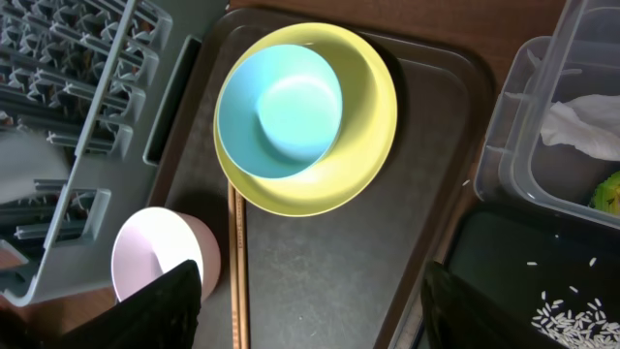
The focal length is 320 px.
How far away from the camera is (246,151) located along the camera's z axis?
11.91 inches

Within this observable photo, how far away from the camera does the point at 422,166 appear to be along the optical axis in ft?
0.903

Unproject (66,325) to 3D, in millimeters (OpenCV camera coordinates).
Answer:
(-321, 203, 415)

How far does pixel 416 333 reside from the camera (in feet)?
0.871

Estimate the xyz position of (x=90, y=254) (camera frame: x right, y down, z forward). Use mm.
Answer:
(-231, 87, 332)

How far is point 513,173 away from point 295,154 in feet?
0.626

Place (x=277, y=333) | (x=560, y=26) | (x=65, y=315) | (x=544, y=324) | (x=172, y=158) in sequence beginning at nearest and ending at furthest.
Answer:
(x=560, y=26) → (x=544, y=324) → (x=277, y=333) → (x=172, y=158) → (x=65, y=315)

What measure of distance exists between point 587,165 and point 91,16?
1.844ft

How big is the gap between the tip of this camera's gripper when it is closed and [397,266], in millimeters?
204

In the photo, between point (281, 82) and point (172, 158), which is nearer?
point (281, 82)

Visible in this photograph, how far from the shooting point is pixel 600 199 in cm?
21.8

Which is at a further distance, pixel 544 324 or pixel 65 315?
pixel 65 315

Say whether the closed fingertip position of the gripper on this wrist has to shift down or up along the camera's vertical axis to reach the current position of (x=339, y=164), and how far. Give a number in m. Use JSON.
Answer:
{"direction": "up", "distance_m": 0.043}

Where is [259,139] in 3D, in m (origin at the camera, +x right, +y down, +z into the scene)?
(-0.049, -0.035, 0.323)

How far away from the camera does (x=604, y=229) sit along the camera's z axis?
0.220m

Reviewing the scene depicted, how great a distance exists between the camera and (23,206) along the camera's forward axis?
43.0cm

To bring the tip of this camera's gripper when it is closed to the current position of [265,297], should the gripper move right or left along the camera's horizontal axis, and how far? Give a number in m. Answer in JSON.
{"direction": "left", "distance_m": 0.041}

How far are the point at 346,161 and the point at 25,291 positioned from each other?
34.6 centimetres

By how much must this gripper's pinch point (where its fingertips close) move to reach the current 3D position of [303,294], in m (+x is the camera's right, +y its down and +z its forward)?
(-0.003, 0.083, 0.210)

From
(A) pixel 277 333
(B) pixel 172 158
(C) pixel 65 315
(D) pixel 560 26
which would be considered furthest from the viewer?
(C) pixel 65 315

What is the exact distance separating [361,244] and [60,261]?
295 mm

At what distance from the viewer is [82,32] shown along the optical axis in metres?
0.417

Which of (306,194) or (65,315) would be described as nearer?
(306,194)

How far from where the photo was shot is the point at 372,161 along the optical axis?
282 millimetres

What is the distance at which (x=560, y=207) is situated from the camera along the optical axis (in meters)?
0.159

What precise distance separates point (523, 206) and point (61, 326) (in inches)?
21.96

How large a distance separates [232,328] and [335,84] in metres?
0.266
